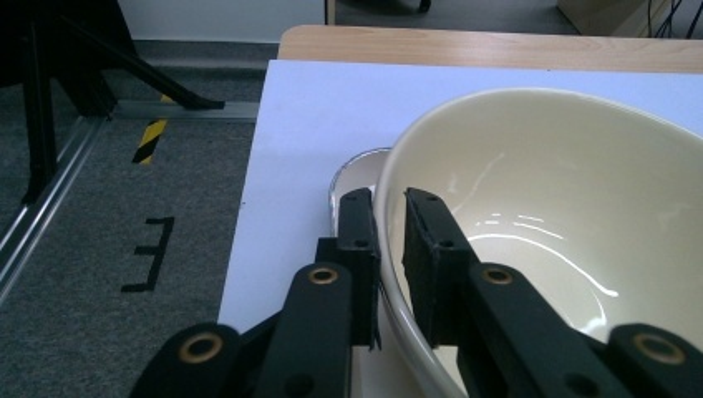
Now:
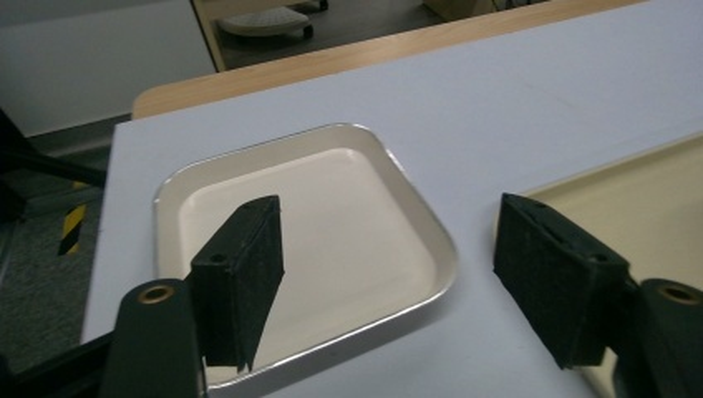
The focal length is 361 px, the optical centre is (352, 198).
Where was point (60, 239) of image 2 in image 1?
[137, 147]
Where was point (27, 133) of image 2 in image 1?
[134, 35]
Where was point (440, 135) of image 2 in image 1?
out of view
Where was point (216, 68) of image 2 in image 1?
[326, 19]
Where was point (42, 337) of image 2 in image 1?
[101, 236]
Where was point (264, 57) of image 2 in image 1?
[373, 20]
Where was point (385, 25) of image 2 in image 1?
[508, 20]
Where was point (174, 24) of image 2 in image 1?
out of view
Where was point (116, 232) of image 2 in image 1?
[261, 208]
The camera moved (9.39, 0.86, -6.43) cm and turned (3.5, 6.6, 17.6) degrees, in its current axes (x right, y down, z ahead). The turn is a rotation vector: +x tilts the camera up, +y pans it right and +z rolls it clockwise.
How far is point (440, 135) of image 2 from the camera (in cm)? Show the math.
Match in image 1: out of view, so can't triangulate
Estimated depth ≈ 27.8 cm
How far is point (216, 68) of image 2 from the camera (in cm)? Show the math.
Match in image 1: (326, 19)
Lens distortion: small
Without the rotation = (326, 19) rotated by (-3.5, -6.6, -17.6) degrees = (236, 64)
Disparity in x = 236 − 216 = 20 px
Pixels from centre = 236 − 352 = -116 px
Depth = (focal length × move right − pixels from centre × move ahead) / disparity = (361 × 9.39 − (-116) × (-6.43)) / 20 = (3389.79 − 745.88) / 20 = 2643.91 / 20 = 132.2 cm
